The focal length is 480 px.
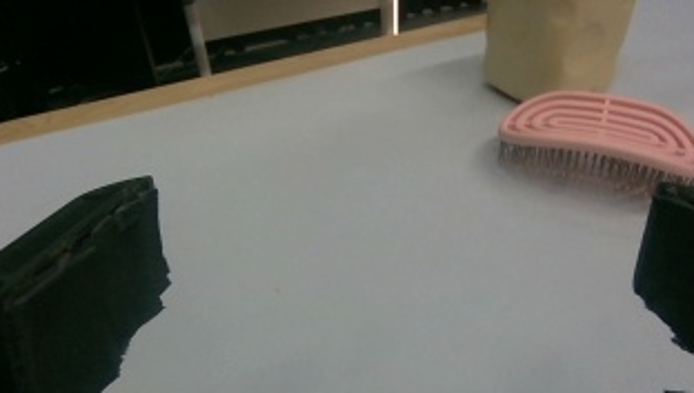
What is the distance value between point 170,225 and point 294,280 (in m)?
0.090

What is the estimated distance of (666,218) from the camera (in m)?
0.083

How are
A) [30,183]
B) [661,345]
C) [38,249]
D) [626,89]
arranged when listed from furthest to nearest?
[626,89], [30,183], [661,345], [38,249]

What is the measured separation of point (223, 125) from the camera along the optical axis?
1.230 feet

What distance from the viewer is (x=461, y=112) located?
1.218 feet

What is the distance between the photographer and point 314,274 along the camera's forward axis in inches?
9.58

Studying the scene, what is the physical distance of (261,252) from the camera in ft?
0.846

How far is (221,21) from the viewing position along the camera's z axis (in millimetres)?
1673

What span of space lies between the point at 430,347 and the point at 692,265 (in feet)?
0.458

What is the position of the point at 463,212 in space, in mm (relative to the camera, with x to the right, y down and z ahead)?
(67, 9, 276)

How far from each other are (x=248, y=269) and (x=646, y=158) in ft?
0.715

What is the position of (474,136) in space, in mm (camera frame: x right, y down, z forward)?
(91, -43, 342)

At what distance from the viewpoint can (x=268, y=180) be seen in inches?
12.23

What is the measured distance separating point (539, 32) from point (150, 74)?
1.526 meters

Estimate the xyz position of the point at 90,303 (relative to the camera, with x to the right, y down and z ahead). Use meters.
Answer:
(-0.036, 0.015, 0.069)

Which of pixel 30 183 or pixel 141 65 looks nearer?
pixel 30 183

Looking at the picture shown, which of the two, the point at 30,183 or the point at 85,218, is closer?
the point at 85,218

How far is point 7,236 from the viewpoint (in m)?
0.279

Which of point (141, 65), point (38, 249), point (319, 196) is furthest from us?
point (141, 65)

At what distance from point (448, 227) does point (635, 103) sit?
146 millimetres

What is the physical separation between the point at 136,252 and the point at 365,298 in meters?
0.161

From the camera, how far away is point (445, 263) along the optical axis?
0.804ft

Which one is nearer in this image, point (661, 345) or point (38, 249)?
point (38, 249)
